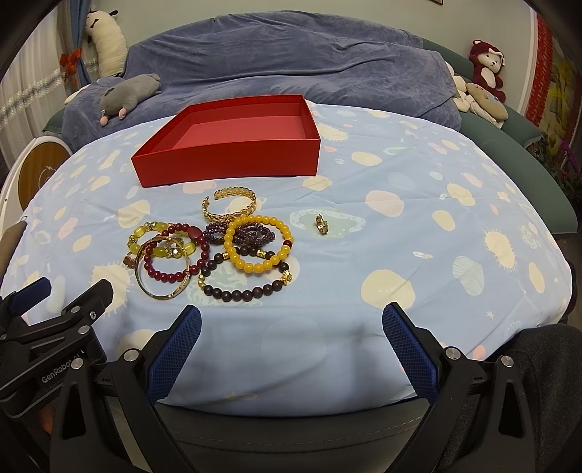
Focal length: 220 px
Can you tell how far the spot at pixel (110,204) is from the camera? 240 mm
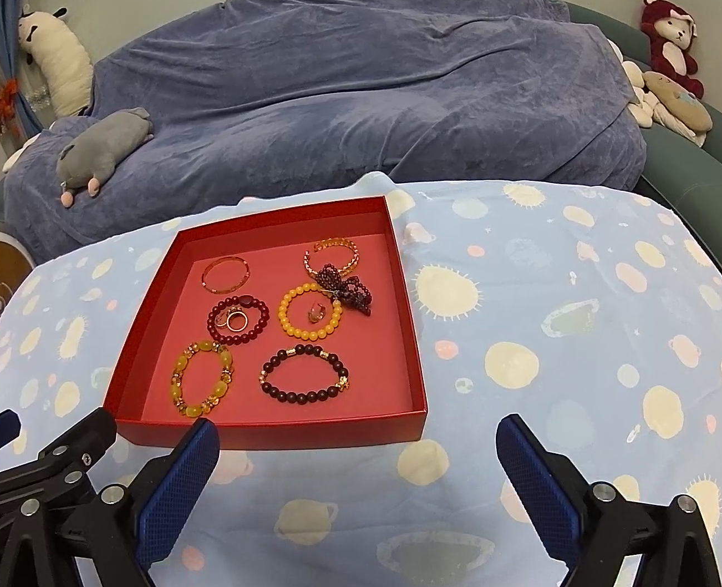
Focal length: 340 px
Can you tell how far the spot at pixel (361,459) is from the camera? 214 mm
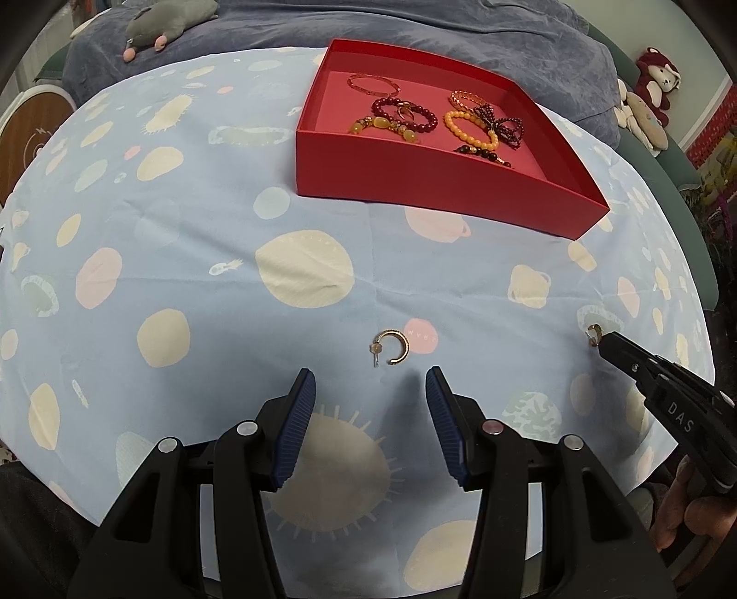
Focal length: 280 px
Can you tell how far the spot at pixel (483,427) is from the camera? 77 mm
